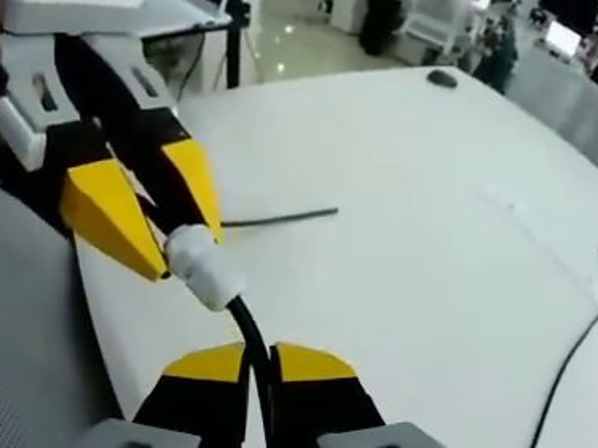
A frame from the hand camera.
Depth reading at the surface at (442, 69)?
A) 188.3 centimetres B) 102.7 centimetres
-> B
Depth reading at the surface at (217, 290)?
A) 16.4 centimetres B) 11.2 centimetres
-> B
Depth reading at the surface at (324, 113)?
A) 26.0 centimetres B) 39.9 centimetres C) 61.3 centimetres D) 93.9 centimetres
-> C
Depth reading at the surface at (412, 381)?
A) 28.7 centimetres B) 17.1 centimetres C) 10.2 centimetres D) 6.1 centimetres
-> A
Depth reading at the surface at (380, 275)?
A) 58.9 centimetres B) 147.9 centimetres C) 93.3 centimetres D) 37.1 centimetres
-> D
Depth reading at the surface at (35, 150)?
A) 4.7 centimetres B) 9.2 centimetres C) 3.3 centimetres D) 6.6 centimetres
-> B
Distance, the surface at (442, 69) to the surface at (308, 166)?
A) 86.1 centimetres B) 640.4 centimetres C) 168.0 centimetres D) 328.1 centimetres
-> A
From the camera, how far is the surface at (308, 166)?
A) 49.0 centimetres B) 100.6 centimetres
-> A
